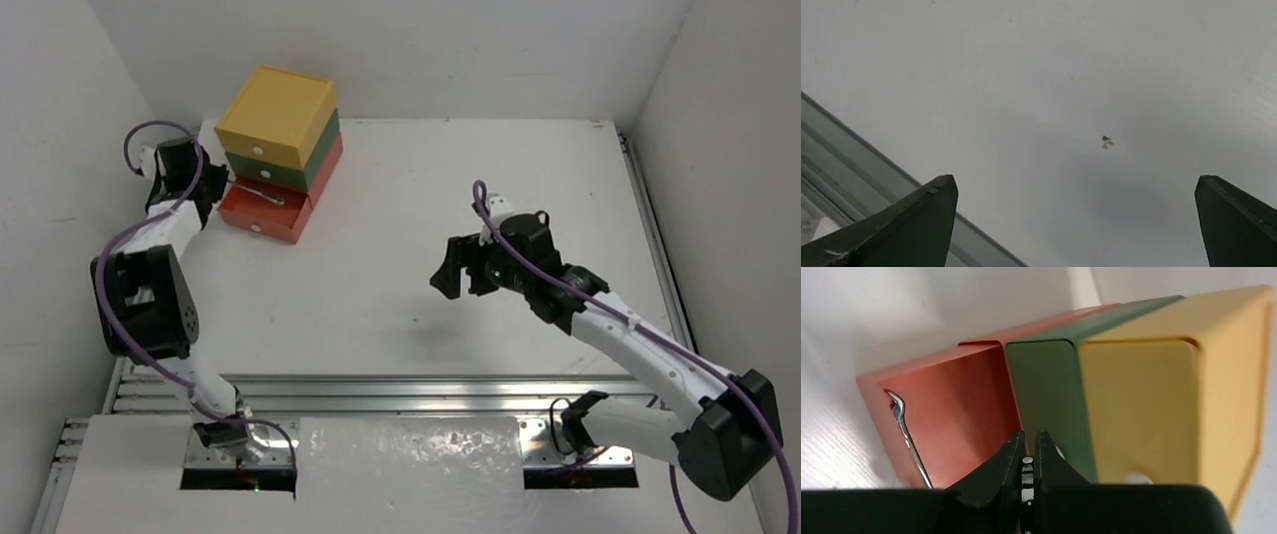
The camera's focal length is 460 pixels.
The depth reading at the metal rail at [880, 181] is 0.433 m.
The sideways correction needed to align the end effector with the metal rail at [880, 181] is 0.189 m to the left.
